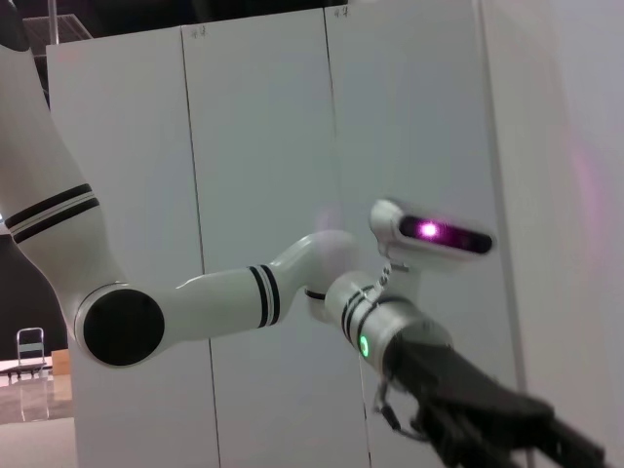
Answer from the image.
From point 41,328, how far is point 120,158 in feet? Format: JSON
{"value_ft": 10.9}
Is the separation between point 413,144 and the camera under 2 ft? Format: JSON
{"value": false}
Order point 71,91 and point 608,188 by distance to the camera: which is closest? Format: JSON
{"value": "point 608,188"}
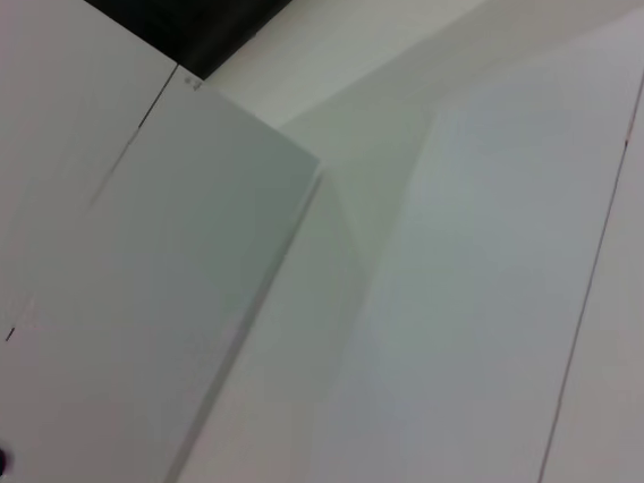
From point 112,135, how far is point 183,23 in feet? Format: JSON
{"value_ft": 7.1}
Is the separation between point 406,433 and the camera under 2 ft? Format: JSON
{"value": false}
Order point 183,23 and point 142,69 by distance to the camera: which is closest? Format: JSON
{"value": "point 142,69"}
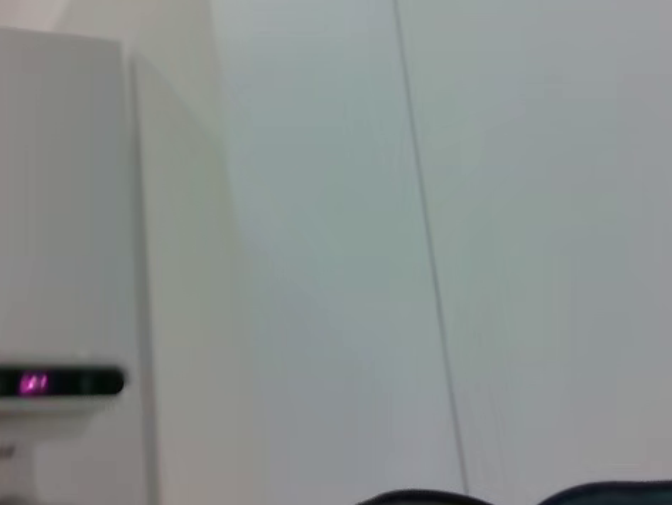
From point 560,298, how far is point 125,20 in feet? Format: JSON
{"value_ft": 3.6}
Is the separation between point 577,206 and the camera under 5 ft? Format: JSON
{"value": true}
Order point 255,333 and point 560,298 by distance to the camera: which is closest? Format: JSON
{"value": "point 560,298"}
